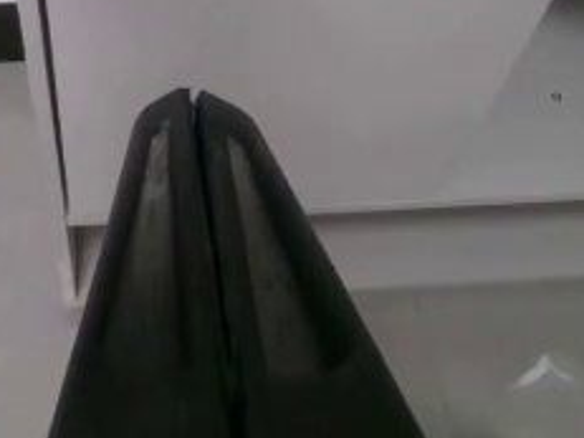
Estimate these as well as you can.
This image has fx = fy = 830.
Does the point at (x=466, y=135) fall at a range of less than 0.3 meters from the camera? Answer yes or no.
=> No.
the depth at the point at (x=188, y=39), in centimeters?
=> Around 43.1 centimeters.
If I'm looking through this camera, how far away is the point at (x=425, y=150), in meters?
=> Around 0.566 meters.
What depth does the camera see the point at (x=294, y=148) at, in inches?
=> Around 21.0 inches.
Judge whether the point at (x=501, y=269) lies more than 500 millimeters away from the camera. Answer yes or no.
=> Yes.
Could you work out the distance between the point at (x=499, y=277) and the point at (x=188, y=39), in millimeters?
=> Around 442 millimeters.
